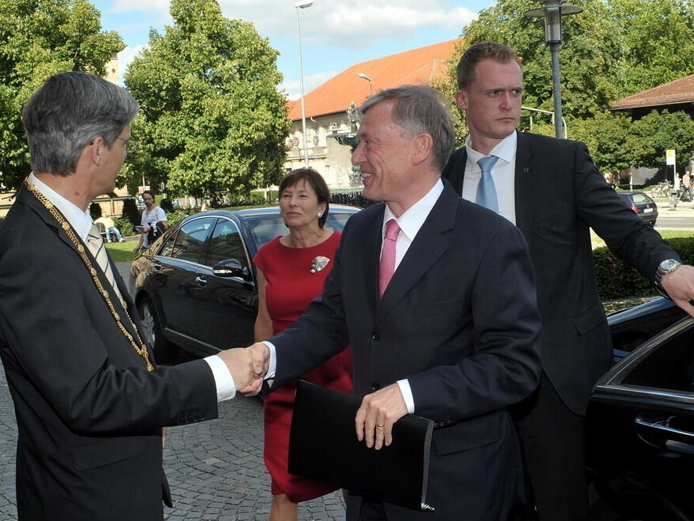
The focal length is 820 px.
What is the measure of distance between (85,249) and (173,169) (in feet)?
133

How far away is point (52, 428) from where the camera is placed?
2162 millimetres

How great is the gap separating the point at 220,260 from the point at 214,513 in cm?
296

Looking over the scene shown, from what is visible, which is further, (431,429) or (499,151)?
(499,151)

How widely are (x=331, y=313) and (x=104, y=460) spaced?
91 cm

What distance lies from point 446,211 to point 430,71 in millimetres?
79510

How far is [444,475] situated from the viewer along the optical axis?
2.38m

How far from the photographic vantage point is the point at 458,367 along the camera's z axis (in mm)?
2226

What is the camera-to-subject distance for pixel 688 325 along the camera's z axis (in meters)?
2.87

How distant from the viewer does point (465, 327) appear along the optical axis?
2352mm

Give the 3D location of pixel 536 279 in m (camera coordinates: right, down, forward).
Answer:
(0.71, 0.07, 3.04)

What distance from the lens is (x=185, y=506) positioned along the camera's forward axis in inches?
197

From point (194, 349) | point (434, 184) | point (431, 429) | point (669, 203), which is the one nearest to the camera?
point (431, 429)

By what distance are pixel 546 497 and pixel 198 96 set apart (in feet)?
135

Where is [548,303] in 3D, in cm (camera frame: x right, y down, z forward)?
(75, 16, 302)

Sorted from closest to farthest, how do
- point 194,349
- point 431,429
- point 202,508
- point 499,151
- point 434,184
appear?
point 431,429 → point 434,184 → point 499,151 → point 202,508 → point 194,349

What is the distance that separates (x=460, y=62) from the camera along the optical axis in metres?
3.46

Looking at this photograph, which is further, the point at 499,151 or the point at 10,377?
the point at 499,151

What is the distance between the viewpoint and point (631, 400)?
2.92m

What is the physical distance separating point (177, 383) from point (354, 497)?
0.73m

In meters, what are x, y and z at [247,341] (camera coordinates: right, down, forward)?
(-0.82, 0.67, 6.75)

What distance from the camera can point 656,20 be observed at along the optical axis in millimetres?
70133

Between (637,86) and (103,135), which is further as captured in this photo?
(637,86)
